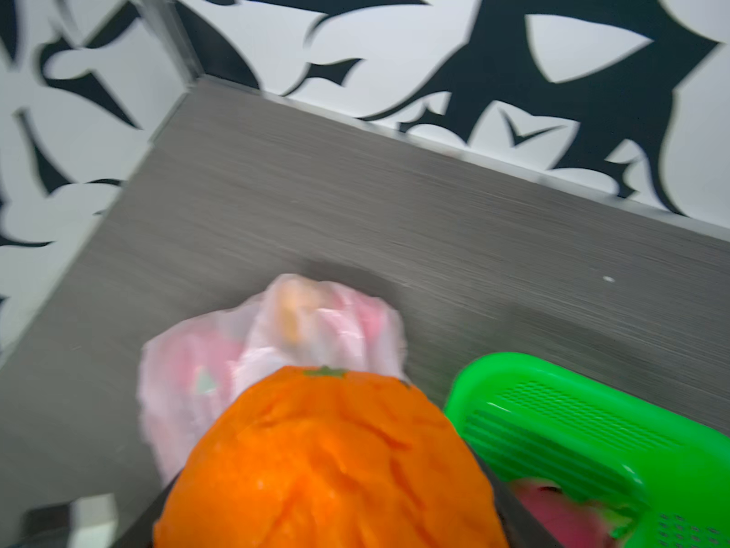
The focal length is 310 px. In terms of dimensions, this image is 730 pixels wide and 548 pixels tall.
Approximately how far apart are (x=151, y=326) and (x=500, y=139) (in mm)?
567

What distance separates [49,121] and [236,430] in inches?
22.25

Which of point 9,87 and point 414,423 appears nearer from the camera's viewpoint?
point 414,423

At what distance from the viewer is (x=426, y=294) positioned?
0.419 metres

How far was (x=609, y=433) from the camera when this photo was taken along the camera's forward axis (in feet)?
1.072

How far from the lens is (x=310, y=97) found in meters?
0.526

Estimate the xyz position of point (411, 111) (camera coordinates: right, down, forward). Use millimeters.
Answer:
(70, -237, 491)

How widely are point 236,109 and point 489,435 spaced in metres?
0.600

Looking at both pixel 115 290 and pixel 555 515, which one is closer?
pixel 555 515

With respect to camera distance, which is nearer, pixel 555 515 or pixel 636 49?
pixel 555 515

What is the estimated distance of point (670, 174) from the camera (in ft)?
1.491

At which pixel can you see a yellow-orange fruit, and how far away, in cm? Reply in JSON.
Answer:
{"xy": [332, 466], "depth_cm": 6.0}

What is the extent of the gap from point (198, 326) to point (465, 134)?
1.504ft

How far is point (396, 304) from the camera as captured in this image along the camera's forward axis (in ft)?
1.359

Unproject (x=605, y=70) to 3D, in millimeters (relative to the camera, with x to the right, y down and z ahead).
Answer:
(271, -216, 376)

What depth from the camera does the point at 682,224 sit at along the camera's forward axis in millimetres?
458

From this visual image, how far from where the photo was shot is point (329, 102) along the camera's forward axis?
1.709 ft

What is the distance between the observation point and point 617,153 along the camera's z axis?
452 millimetres
